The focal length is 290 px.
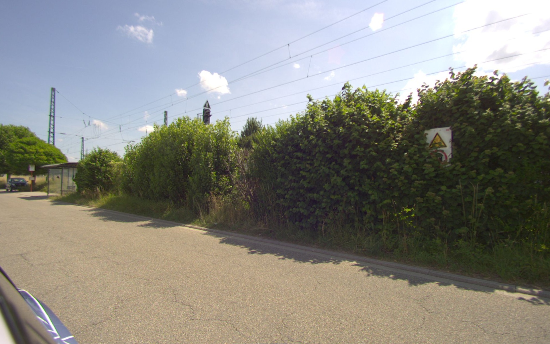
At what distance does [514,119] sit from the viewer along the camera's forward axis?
472 centimetres

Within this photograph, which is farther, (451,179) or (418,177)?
(418,177)

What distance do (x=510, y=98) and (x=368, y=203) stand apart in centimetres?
304

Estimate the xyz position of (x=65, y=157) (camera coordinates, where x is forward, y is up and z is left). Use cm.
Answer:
(3455, 159, 2479)

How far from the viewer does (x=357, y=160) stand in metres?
6.45

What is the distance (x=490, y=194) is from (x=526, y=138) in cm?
105

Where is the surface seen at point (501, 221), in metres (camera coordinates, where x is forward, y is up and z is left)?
(4.95, -0.85, -3.99)

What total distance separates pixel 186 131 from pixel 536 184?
9.91m

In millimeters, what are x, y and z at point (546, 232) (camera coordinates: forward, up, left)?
(4731, -985, -4574)

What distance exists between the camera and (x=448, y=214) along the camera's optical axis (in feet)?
17.3

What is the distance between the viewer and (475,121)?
16.9 ft

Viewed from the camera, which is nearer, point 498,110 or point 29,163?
point 498,110

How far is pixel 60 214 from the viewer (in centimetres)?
1199

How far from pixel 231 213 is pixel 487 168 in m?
6.12

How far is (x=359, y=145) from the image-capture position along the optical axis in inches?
252

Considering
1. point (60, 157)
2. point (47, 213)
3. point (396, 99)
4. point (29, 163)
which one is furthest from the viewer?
point (60, 157)

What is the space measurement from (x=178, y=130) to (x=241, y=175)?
362 centimetres

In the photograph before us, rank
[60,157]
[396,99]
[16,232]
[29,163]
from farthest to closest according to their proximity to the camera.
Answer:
[60,157] → [29,163] → [16,232] → [396,99]

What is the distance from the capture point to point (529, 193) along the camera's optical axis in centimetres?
478

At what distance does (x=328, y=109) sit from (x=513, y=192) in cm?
447

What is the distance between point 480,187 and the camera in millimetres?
5038

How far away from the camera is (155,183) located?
11.5m
